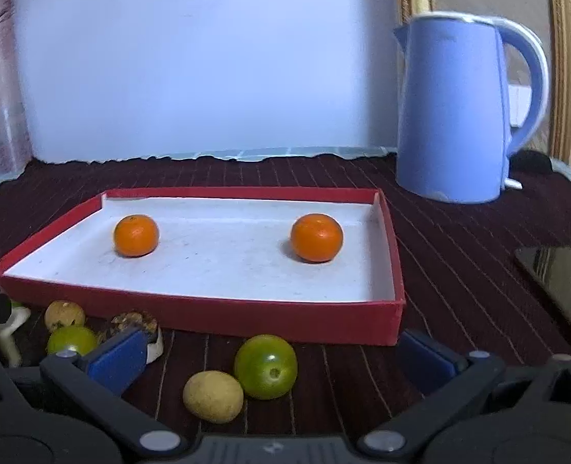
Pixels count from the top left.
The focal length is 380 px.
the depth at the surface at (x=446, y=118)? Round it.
about 42 centimeters
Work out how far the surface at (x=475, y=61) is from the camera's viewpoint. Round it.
about 38 centimeters
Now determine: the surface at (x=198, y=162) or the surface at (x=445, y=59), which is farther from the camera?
the surface at (x=198, y=162)
